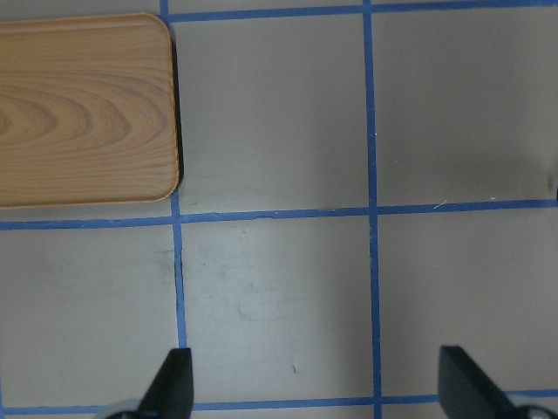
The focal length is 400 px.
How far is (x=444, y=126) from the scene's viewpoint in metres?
0.486

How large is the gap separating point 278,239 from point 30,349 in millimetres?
345

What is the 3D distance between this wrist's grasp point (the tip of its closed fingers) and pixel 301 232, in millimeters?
337

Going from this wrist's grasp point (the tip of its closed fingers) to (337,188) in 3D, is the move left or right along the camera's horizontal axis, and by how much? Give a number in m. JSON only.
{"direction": "right", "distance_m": 0.055}

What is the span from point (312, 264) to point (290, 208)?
0.243 ft

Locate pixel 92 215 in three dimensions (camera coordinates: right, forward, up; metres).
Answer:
(-0.234, 0.497, -0.008)

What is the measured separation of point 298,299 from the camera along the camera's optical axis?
501 mm

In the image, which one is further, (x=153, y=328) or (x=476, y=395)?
(x=153, y=328)

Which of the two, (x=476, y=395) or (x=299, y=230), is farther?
(x=299, y=230)

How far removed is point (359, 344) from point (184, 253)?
0.806ft

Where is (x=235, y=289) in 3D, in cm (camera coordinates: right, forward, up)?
(-5.8, 50.1, -10.0)

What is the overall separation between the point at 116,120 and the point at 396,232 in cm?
36.7

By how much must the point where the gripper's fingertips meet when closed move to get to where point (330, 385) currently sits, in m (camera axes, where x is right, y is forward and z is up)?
(0.048, 0.347, -0.164)

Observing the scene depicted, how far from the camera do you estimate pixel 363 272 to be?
0.498 meters

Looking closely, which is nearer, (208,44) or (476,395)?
(476,395)

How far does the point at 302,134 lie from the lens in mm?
489

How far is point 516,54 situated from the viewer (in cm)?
47.9

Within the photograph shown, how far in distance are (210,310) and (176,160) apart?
0.622 ft

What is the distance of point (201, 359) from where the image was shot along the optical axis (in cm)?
50.8

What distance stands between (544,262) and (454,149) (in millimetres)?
179

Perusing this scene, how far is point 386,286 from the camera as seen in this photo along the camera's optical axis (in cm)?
49.9

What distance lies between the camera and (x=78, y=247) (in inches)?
19.70

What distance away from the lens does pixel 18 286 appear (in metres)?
0.504

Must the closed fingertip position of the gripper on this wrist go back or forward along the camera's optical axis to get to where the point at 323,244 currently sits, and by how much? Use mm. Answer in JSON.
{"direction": "forward", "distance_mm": 336}

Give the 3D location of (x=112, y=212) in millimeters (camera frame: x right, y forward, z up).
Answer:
(-209, 497, -5)
